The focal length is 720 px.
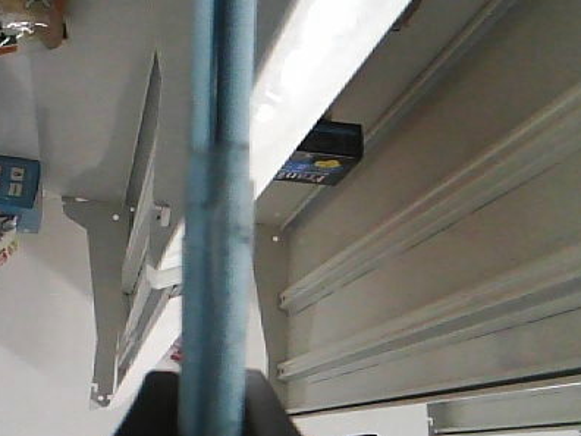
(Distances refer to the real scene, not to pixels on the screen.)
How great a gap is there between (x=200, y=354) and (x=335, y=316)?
94.9 cm

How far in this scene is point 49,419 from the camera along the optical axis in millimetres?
1256

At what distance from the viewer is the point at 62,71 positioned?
86.8 centimetres

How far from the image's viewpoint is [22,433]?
1.235 meters

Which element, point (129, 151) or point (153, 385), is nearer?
point (153, 385)

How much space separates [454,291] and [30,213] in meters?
0.705

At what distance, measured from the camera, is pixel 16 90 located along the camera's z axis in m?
0.904

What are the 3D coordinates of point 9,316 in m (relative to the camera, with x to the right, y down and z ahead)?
(-0.523, 0.184, 1.292)

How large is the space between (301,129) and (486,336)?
479 mm

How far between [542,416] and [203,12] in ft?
3.413

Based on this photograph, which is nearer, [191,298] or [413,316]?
[191,298]

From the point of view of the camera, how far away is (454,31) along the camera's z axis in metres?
0.754

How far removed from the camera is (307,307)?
1.173 m

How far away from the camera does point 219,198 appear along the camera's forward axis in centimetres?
10.3

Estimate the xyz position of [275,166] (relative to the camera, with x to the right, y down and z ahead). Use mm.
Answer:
(-5, -18, 245)

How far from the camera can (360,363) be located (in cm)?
90.9

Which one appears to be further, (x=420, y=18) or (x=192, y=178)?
(x=420, y=18)

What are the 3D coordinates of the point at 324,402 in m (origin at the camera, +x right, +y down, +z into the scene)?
(0.048, 0.258, 1.007)

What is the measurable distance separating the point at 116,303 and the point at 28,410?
0.279 metres

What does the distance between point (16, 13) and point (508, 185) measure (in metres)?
0.472

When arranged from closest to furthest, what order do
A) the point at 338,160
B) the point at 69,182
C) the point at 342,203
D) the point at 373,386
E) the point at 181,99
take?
the point at 181,99 < the point at 338,160 < the point at 373,386 < the point at 342,203 < the point at 69,182

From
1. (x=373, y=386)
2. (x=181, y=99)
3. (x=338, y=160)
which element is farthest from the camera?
(x=373, y=386)

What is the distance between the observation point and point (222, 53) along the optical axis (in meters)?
0.099
